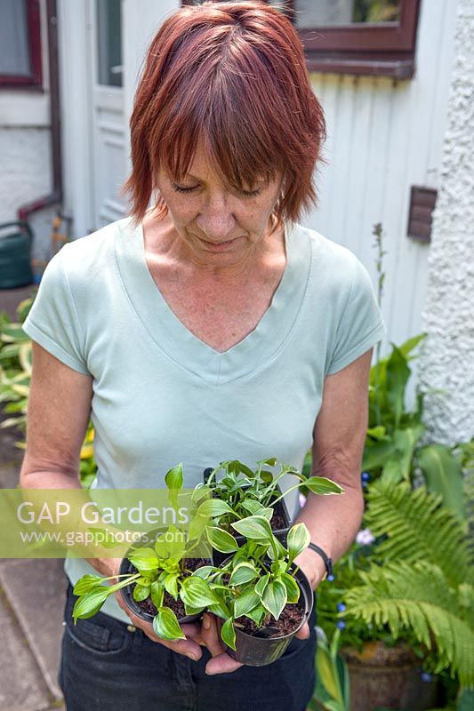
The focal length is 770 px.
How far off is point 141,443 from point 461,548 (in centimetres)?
125

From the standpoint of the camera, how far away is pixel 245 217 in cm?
113

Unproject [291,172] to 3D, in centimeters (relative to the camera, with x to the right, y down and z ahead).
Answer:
(8, -28, 117)

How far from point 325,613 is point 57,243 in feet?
14.6

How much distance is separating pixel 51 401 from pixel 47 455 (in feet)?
0.36

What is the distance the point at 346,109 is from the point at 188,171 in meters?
1.99

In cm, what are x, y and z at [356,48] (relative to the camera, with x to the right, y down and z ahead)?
(44, -113, 281)

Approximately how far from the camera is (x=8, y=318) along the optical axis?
466 centimetres

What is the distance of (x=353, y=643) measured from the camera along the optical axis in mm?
2100

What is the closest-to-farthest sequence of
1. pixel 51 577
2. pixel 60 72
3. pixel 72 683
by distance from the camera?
pixel 72 683, pixel 51 577, pixel 60 72

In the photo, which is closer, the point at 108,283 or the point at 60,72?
the point at 108,283

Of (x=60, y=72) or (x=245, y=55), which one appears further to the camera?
(x=60, y=72)

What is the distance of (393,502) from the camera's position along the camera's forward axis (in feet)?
7.07

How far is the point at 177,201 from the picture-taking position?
3.69ft

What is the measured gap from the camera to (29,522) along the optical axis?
144cm

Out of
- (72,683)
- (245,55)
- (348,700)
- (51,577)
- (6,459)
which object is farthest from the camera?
(6,459)

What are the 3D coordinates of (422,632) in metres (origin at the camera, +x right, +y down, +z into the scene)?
(0.45, 0.67, 1.86)

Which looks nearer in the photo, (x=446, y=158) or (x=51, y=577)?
(x=446, y=158)

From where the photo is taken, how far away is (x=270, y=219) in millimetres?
1352

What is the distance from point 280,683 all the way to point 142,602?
1.31ft

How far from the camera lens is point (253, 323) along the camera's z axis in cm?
130

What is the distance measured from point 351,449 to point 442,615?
733 mm

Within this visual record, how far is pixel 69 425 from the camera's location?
1302mm
